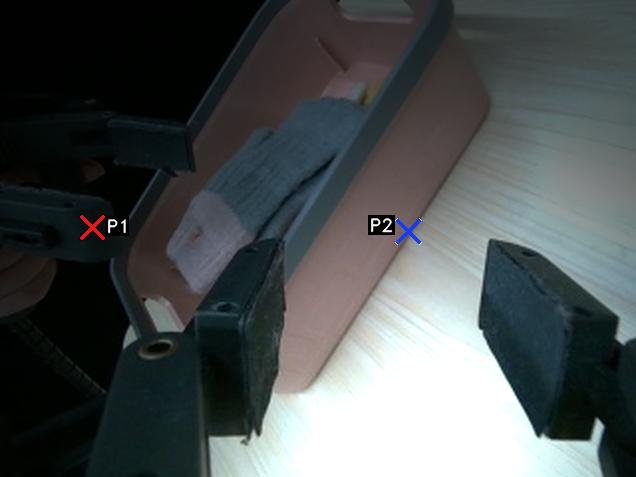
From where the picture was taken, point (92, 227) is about 148 millimetres away.
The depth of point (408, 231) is 272 millimetres.
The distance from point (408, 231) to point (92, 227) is 182 millimetres.
